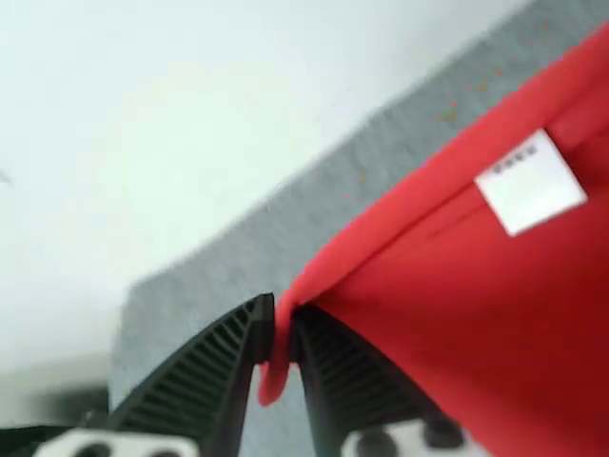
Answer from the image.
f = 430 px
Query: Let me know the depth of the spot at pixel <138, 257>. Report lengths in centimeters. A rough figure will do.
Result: 50 centimeters
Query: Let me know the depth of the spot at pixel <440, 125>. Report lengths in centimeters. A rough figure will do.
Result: 31 centimeters
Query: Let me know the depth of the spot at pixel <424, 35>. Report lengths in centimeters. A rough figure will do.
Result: 34 centimeters
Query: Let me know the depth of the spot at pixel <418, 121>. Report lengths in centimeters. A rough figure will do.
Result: 33 centimeters
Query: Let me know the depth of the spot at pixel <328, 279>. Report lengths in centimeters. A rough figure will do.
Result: 14 centimeters
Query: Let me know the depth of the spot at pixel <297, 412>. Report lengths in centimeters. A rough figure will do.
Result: 30 centimeters
